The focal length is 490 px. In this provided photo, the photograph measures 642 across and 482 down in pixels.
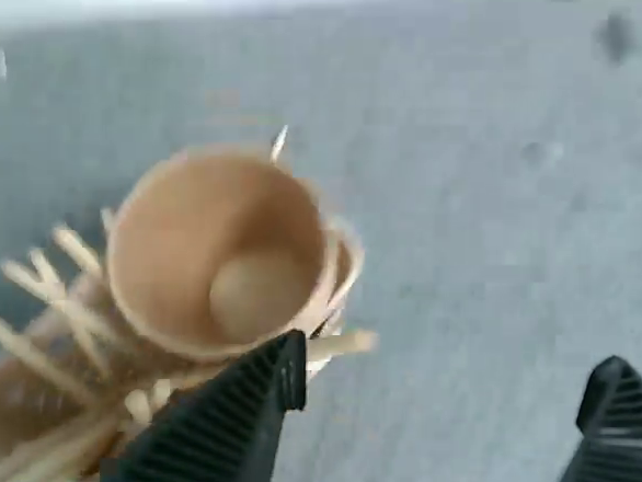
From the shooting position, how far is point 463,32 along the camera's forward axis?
0.441 m

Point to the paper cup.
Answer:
[219,260]

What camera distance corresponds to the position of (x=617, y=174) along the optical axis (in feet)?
1.262

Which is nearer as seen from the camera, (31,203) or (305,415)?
(305,415)

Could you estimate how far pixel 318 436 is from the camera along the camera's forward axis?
30.4 cm

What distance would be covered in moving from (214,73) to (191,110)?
0.131ft

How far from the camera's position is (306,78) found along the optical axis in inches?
16.33

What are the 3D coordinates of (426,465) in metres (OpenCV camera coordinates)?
(0.065, 0.137, 0.299)

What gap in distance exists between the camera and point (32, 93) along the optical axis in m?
0.400

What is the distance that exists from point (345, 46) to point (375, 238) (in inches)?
7.21

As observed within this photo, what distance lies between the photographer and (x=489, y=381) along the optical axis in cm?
31.8

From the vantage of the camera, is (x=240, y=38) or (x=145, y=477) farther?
(x=240, y=38)

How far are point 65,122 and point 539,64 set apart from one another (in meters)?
0.394

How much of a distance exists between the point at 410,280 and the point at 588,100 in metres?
0.232

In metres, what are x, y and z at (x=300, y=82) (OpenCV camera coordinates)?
(-0.017, -0.131, 0.413)

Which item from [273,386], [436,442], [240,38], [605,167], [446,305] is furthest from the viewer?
[240,38]

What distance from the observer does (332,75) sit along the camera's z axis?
41.7cm

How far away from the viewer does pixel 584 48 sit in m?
0.437
